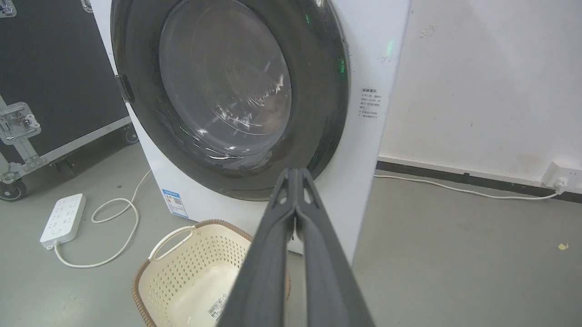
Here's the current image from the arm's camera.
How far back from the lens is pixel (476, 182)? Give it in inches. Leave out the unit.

33.8

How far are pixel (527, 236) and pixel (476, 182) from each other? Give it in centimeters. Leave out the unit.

24.9

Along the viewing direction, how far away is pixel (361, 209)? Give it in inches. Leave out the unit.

18.1

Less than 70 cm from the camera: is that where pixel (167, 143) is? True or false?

true

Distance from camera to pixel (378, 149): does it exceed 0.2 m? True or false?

true

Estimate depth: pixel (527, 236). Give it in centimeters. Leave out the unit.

66.7

